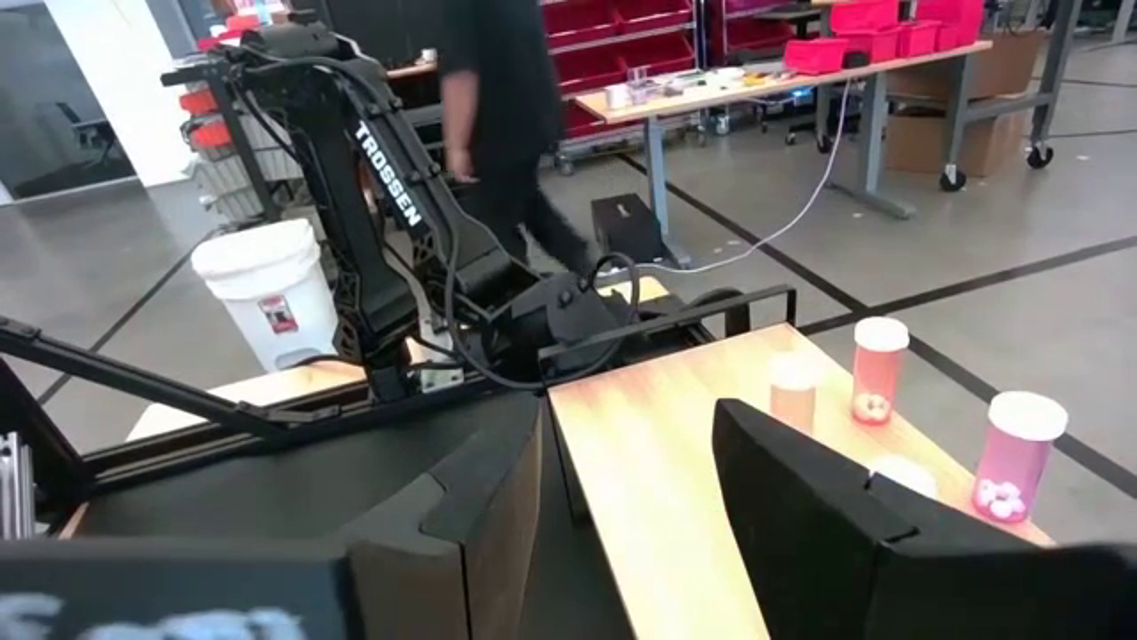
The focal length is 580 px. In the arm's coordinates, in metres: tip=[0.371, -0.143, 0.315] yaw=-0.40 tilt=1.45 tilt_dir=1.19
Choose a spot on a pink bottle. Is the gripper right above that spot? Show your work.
Pink bottle: at (1027, 418)
Spot straight below the gripper: below the image
Error right in the image ≈ 0.173 m
Error up in the image ≈ 0.114 m
Image right, in the arm's axes = (cos(yaw), sin(yaw)) = (cos(-0.40), sin(-0.40)) = (0.921, -0.389)
Image up, in the arm's axes = (-sin(yaw), cos(yaw)) = (0.389, 0.921)
Move = error right × image right + error up × image up = 0.173 × (0.921, -0.389) + 0.114 × (0.389, 0.921) = (0.204, 0.038) m
New position = tip + move = (0.371, -0.143) + (0.204, 0.038) = (0.575, -0.105) m
Length of the move = √(0.204² + 0.038²) = 0.208 m
Lined up (within 0.02 m)? 0.208 ≥ 0.02, so no
